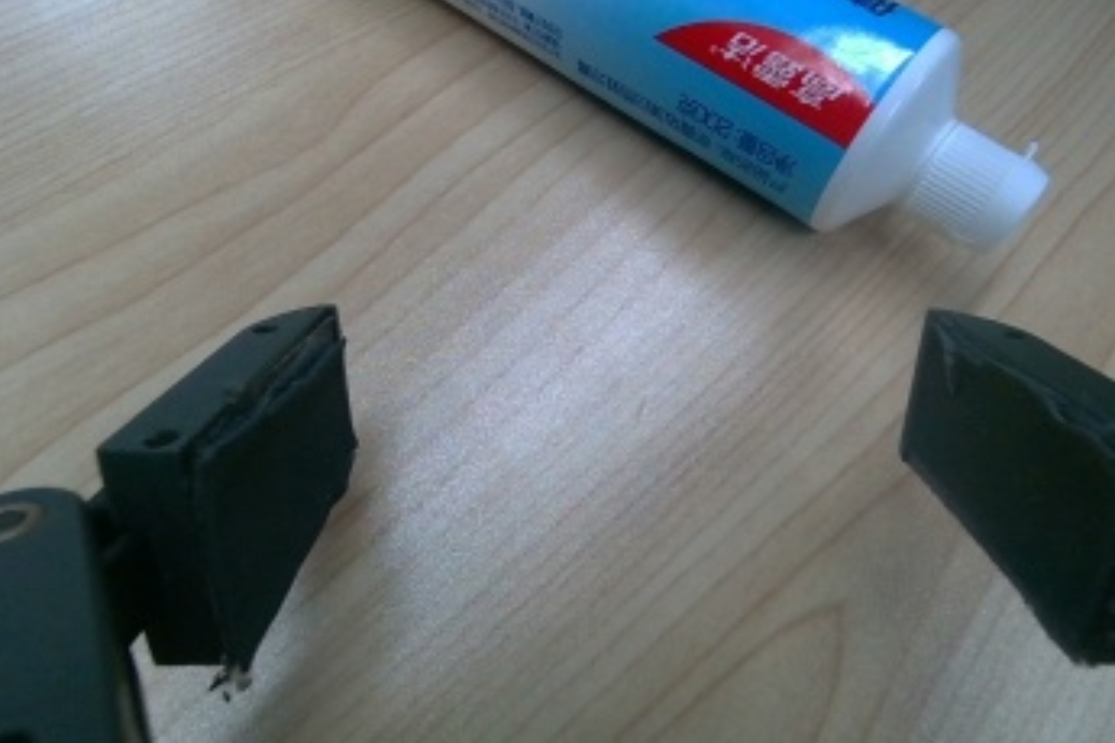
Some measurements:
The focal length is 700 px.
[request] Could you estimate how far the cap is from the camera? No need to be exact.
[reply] 11 centimetres.
